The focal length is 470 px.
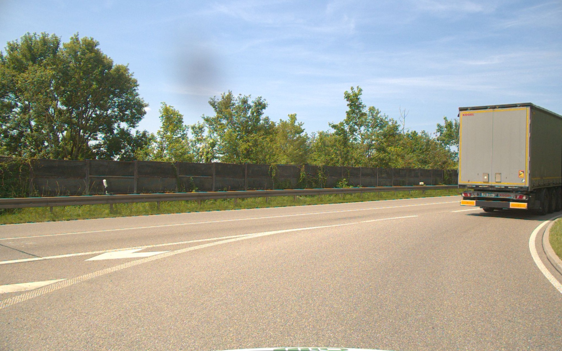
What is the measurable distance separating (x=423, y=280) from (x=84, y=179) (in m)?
15.0

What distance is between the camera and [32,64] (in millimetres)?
25201

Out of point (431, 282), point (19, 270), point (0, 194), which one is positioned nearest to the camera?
point (431, 282)

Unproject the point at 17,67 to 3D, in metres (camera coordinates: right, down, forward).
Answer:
(-14.95, -5.61, 26.38)

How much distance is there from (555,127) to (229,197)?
14.1 metres

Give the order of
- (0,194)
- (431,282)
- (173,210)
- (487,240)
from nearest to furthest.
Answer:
(431,282) < (487,240) < (0,194) < (173,210)

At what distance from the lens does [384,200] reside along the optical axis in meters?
28.9

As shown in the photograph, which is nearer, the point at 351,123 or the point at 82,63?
the point at 82,63

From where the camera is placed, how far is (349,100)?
42.7 metres

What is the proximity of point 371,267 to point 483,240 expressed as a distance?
15.6 feet

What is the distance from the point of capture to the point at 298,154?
78000 mm

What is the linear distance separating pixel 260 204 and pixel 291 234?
11405 mm

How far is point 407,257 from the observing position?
890 centimetres

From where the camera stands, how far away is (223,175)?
2318cm

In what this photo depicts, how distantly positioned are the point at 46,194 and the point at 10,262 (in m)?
10.1

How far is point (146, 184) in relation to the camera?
66.2ft

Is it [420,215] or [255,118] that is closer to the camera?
[420,215]

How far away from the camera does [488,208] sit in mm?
19798

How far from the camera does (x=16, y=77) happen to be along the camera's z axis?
2543 cm

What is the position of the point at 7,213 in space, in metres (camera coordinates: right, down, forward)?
(-9.27, 1.30, 15.77)

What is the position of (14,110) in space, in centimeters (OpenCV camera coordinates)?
(-1587, -348, 2762)

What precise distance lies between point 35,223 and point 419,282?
42.2 feet
